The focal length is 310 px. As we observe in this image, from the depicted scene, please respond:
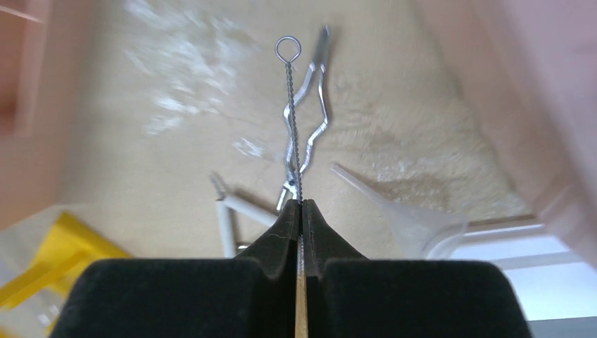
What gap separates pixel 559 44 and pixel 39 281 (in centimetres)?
42.9

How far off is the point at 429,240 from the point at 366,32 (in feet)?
0.584

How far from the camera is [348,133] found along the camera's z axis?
0.792 ft

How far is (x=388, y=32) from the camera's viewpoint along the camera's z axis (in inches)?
8.54

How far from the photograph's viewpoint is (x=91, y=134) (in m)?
0.255

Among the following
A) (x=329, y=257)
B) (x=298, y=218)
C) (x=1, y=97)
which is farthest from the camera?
(x=1, y=97)

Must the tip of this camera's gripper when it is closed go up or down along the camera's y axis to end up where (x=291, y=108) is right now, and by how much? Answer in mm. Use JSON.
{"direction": "up", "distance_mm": 66}

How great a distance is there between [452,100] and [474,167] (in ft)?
0.191

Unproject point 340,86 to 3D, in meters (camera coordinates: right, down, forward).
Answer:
(0.027, -0.066, 0.231)

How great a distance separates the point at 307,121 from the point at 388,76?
6.9 centimetres

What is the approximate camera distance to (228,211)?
268 millimetres

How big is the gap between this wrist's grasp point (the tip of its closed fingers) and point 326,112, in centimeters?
10.9

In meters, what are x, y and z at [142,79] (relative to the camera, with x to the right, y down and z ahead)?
(-0.127, -0.074, 0.238)

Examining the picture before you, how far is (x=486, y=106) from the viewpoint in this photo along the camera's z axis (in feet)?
0.740

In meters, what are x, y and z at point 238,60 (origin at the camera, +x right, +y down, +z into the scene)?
(-0.050, -0.086, 0.229)

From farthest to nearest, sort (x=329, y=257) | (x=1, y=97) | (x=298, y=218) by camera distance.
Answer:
(x=1, y=97) → (x=298, y=218) → (x=329, y=257)

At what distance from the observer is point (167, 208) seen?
27.2cm

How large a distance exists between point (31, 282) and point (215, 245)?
15.8 centimetres

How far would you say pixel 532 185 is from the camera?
0.791 feet

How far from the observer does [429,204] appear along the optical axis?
256 millimetres

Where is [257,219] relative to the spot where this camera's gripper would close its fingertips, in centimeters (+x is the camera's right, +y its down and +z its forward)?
(-3.9, 2.4, 11.7)

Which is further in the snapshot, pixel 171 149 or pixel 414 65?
pixel 171 149

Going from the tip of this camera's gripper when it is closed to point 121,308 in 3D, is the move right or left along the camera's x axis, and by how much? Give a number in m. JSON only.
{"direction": "left", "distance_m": 0.017}

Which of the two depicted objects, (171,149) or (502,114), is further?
(171,149)

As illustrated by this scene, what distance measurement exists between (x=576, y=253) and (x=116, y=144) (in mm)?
390

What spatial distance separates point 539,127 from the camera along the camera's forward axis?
226 mm

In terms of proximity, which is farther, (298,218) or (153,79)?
(153,79)
